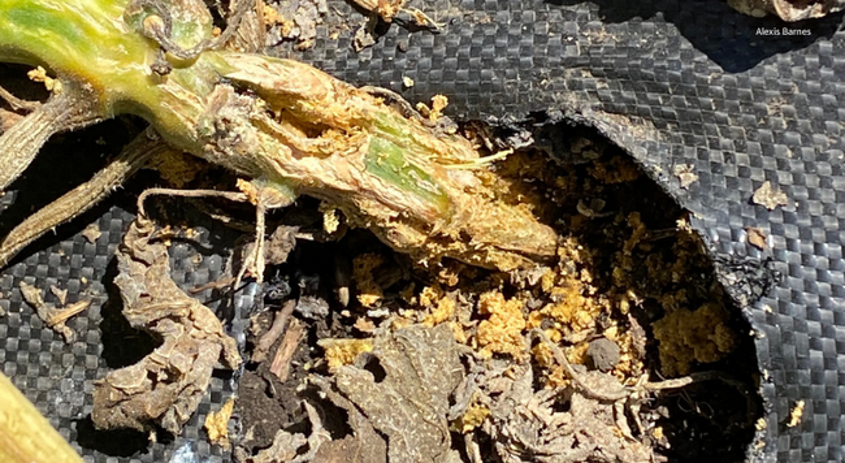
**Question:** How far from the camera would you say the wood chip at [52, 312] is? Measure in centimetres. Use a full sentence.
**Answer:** From the viewpoint of this photo, the wood chip at [52, 312] is 26.8 cm away.

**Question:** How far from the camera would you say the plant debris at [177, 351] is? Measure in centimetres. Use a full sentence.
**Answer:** From the viewpoint of this photo, the plant debris at [177, 351] is 25.2 cm away.

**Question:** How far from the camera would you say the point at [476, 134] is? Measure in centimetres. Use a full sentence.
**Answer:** From the viewpoint of this photo, the point at [476, 134] is 25.3 cm away.

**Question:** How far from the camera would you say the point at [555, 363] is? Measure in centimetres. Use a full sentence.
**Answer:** From the viewpoint of this photo, the point at [555, 363] is 25.2 cm away.

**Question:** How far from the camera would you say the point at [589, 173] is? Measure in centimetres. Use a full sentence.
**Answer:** From the viewpoint of this photo, the point at [589, 173] is 25.1 cm away.

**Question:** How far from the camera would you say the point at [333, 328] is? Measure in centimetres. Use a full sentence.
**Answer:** From the viewpoint of this photo, the point at [333, 328] is 26.6 cm away.

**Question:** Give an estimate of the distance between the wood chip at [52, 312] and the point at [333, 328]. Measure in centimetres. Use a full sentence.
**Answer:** Between the wood chip at [52, 312] and the point at [333, 328], the distance is 5.5 cm.

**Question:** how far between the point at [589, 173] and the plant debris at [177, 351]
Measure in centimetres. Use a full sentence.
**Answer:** The actual distance between the point at [589, 173] and the plant debris at [177, 351] is close to 8.2 cm.

